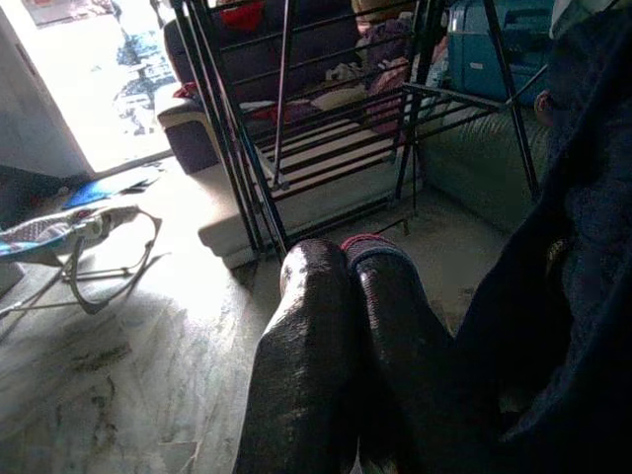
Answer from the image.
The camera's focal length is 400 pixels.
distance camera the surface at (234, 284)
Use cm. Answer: 125.2 centimetres
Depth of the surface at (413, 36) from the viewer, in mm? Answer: 894 millimetres
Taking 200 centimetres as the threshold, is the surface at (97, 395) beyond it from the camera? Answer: no
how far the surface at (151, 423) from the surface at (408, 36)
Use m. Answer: 1.070 metres
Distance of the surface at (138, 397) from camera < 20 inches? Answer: no
